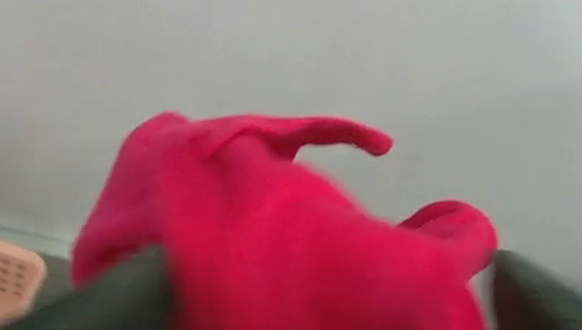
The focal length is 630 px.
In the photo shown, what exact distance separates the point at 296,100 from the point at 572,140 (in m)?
0.263

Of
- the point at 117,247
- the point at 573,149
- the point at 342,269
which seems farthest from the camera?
the point at 573,149

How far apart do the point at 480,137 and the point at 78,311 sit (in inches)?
20.65

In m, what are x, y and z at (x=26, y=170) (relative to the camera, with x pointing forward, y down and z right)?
(0.636, 0.005, -0.256)

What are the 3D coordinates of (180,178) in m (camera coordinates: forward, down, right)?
(0.153, 0.003, -0.026)

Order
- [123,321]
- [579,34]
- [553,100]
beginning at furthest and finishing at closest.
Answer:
[553,100] > [579,34] > [123,321]

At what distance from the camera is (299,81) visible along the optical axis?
539 mm

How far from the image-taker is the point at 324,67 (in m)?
0.528

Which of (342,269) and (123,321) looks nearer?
(123,321)

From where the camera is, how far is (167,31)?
1.673 feet

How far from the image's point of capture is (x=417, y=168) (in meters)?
0.610

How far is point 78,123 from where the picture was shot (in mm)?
586

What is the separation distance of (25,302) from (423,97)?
408mm

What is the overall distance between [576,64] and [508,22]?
7.9cm

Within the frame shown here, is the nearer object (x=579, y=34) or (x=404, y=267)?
(x=404, y=267)

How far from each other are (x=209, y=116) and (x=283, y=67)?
0.286 feet

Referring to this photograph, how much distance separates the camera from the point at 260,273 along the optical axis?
13.7 cm

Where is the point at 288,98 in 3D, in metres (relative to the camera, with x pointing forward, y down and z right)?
(0.553, -0.057, -0.001)

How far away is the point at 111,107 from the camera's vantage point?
0.570m

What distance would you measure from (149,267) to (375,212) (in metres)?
0.544

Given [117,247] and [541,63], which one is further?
[541,63]

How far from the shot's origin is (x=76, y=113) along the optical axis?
22.69 inches

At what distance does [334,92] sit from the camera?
1.791 feet
